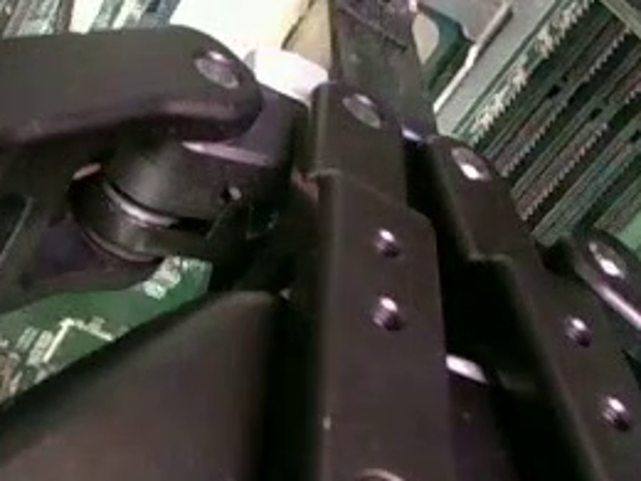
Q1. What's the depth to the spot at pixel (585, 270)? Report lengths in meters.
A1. I'd estimate 0.119 m.

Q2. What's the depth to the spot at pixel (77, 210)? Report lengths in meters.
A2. I'd estimate 0.110 m.

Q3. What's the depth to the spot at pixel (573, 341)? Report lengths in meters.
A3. I'd estimate 0.096 m.

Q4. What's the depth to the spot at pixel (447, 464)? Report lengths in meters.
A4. I'd estimate 0.074 m.

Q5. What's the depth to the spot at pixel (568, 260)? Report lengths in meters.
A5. I'd estimate 0.121 m.

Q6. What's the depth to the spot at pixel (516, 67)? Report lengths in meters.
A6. I'd estimate 0.183 m.

